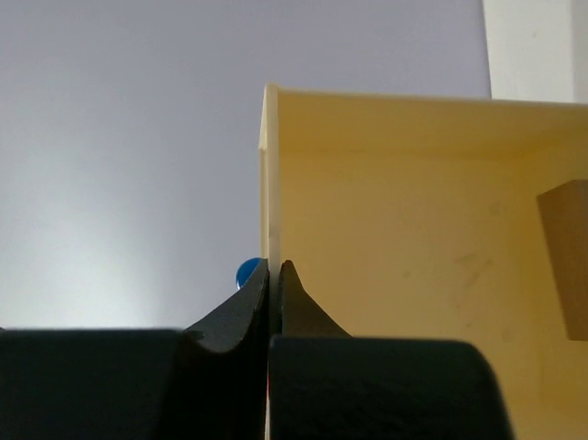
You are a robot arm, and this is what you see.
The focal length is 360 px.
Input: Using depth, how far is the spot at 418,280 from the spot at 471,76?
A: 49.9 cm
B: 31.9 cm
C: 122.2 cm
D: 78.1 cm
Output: B: 31.9 cm
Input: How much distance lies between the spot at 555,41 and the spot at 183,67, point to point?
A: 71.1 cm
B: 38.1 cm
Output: B: 38.1 cm
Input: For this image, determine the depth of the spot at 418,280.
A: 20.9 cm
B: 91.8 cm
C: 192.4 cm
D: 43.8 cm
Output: A: 20.9 cm
